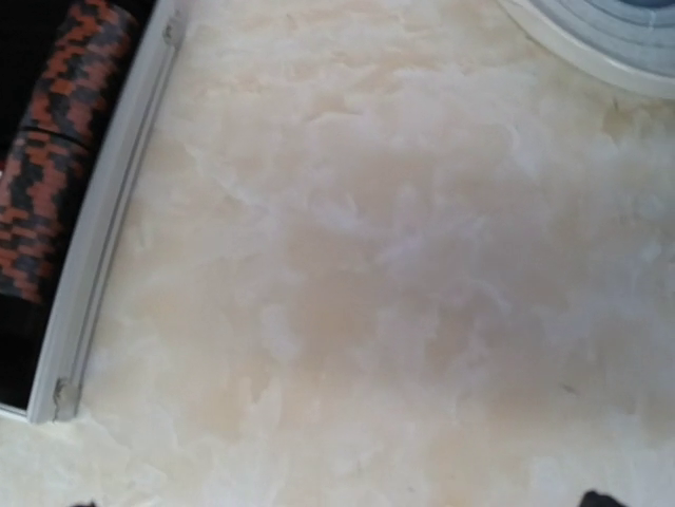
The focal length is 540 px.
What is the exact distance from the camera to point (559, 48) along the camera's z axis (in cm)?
23.6

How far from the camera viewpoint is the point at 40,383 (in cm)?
19.4

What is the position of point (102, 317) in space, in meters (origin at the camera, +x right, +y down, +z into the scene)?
(-0.104, 0.029, 0.232)

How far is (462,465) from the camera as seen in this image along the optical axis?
20.7cm

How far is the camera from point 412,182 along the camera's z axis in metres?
0.239

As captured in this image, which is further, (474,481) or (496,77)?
(496,77)

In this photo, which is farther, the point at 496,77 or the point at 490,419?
the point at 496,77

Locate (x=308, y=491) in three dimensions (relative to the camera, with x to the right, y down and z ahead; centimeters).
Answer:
(-1.0, 9.7, 20.8)

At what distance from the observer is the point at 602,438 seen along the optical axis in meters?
0.205

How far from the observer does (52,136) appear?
209 millimetres

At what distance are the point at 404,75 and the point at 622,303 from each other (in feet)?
0.480

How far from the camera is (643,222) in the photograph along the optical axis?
0.745 ft

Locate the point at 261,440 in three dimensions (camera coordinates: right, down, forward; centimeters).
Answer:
(-2.9, 7.7, 21.5)

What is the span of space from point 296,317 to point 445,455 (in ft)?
0.276

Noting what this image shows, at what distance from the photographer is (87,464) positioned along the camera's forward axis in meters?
0.216

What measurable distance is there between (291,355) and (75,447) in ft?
0.349

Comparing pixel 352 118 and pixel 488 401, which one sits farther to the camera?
pixel 352 118

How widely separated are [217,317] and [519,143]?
0.158 metres

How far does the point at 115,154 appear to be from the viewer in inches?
8.68

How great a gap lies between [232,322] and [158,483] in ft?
0.250

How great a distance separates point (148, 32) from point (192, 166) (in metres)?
0.066
